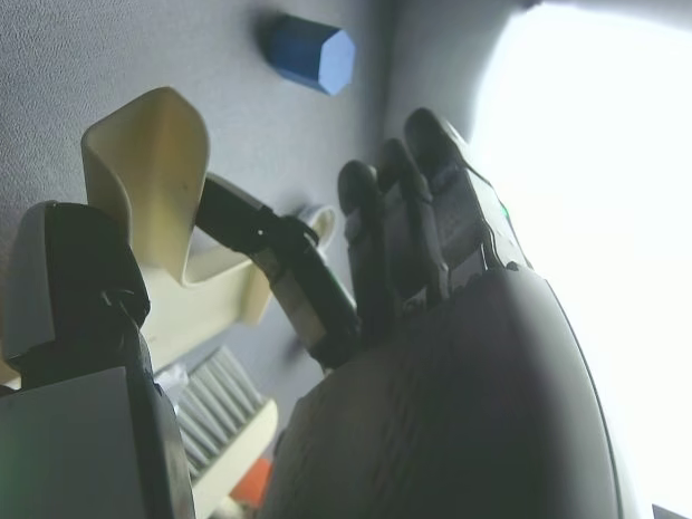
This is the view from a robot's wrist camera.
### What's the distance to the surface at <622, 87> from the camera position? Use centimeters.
20.6 cm

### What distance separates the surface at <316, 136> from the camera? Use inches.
10.5 in

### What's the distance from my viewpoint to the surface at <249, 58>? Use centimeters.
19.4 cm

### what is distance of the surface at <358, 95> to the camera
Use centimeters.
28.5 cm

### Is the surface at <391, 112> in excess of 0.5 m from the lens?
no

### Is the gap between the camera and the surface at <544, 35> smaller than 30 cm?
yes

